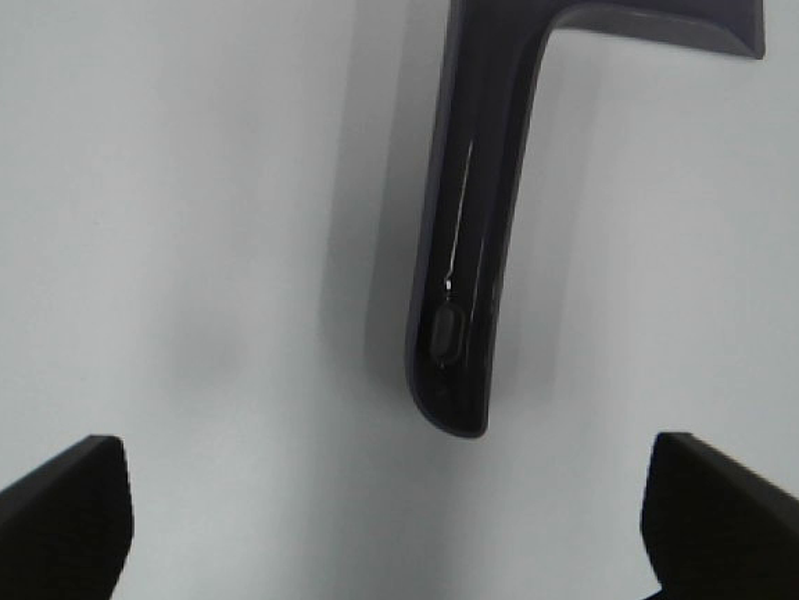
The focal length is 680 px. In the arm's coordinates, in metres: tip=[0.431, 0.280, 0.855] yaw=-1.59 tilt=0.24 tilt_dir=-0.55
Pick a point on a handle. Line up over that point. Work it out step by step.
Handle: at (497, 38)
Going straight down, the gripper lands at: (338, 338)
Error right in the image: about 0.052 m
Error up in the image: about 0.103 m
Image right, in the arm's axes = (cos(yaw), sin(yaw)) = (cos(-1.59), sin(-1.59)) = (-0.019, -1.000)
Image up, in the arm's axes = (-sin(yaw), cos(yaw)) = (1.000, -0.019)
Move = error right * image right + error up * image up = 0.052 * (-0.019, -1.000) + 0.103 * (1.000, -0.019) = (0.102, -0.054) m
Goal = tip + move = (0.431, 0.280) + (0.102, -0.054) = (0.533, 0.226) m
Length of the move = sqrt(0.102^2 + (-0.054)^2) = 0.115 m
Lined up to begin with (within 0.02 m)? 0.115 >= 0.02, so no
